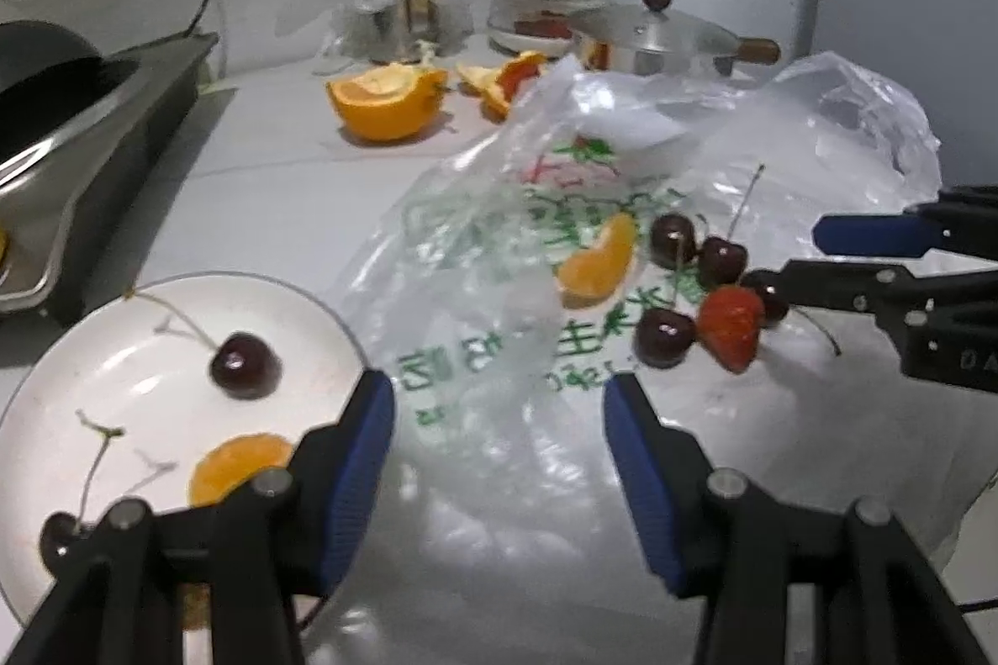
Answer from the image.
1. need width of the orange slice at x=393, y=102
~3.2 inches.
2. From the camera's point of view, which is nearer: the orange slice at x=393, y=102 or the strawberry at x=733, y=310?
The strawberry.
